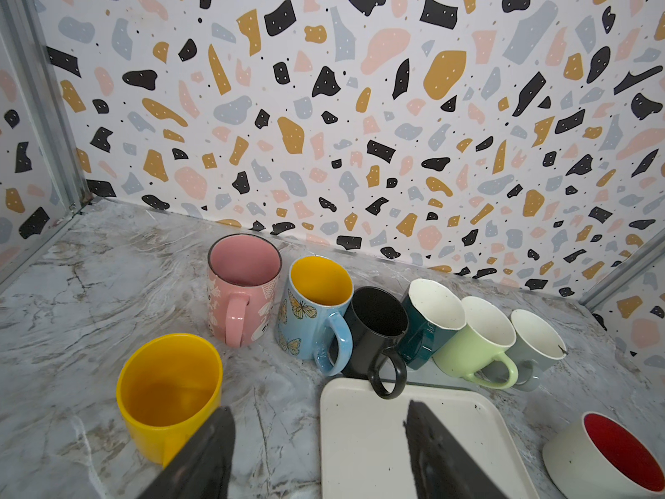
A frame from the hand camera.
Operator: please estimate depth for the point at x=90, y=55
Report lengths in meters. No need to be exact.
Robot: 0.40 meters.
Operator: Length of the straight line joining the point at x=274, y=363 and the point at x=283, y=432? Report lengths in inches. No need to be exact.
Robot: 3 inches.
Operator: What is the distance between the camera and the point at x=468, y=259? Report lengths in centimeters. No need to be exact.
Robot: 68 centimeters.
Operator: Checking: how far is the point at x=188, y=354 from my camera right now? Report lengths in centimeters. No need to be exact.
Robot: 27 centimeters.
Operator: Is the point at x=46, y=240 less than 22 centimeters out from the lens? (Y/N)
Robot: N.
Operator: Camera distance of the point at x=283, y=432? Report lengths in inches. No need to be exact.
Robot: 12 inches.
